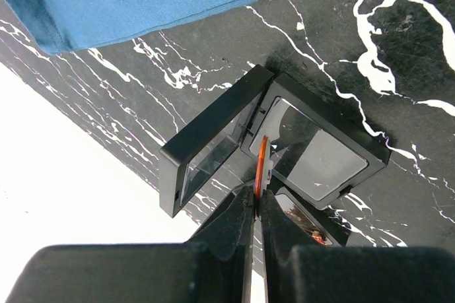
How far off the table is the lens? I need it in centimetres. 11.1 centimetres
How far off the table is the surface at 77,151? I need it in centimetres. 2.0 centimetres
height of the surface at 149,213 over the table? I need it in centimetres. 2.1 centimetres
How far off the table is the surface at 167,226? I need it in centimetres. 1.9 centimetres
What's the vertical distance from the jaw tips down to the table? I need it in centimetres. 4.4 centimetres
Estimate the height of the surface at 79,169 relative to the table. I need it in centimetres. 3.6 centimetres
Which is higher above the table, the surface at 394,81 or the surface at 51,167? the surface at 51,167
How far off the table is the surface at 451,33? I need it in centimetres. 0.0 centimetres
